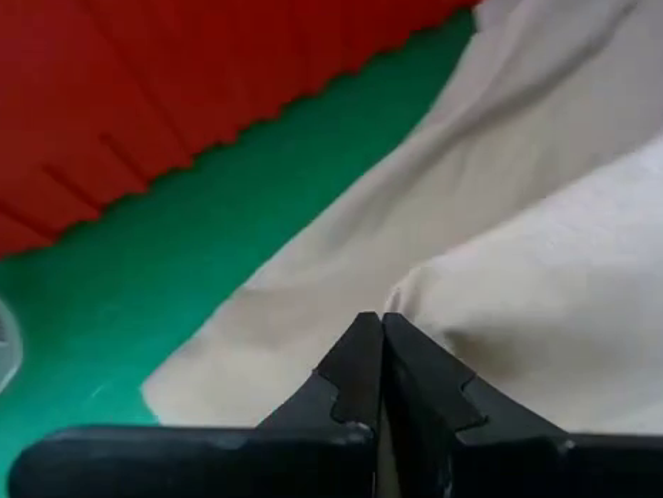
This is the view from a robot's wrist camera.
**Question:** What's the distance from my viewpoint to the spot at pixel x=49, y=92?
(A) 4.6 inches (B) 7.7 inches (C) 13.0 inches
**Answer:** B

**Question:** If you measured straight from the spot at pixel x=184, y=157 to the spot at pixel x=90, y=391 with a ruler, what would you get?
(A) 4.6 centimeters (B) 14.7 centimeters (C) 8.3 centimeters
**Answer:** B

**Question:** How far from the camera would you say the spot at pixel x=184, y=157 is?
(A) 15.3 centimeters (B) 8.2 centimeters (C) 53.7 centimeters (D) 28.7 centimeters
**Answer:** D

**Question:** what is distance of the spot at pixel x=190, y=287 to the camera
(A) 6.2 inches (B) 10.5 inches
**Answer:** B

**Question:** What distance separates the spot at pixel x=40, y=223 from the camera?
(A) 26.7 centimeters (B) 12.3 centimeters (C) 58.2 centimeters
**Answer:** A

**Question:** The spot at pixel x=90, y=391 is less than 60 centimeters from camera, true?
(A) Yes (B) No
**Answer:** A

